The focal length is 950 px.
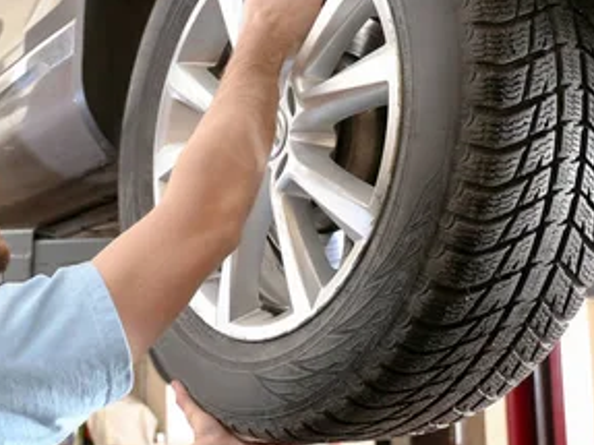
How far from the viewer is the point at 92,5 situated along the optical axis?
1.42 m

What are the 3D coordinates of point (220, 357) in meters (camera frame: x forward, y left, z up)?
(1.08, 0.09, -0.15)

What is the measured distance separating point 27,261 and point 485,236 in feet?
3.53

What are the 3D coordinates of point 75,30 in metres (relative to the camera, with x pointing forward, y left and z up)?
(1.45, 0.34, 0.29)

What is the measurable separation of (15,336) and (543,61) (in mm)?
505

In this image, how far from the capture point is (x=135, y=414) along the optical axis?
5.34 metres

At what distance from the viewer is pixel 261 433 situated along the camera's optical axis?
1.04 m

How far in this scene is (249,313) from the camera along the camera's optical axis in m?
1.09

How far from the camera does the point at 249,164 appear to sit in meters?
0.87

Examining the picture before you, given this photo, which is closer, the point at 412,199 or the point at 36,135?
the point at 412,199

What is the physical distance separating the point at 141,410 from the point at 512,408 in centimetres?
288

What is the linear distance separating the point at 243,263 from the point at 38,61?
675mm

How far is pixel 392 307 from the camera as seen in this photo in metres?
0.86

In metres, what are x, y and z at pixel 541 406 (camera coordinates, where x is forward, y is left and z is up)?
(2.93, -0.76, -0.57)

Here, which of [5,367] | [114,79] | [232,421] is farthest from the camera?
[114,79]

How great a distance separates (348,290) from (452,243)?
128 mm

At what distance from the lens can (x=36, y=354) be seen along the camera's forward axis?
2.28ft

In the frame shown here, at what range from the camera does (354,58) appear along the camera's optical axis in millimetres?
1048

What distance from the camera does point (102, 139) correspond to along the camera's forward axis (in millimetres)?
1501

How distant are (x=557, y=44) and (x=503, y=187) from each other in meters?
0.14

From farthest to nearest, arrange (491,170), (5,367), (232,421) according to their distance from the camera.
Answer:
(232,421) > (491,170) > (5,367)

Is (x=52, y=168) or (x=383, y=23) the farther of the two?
(x=52, y=168)

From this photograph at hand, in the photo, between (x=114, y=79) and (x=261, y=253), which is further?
(x=114, y=79)
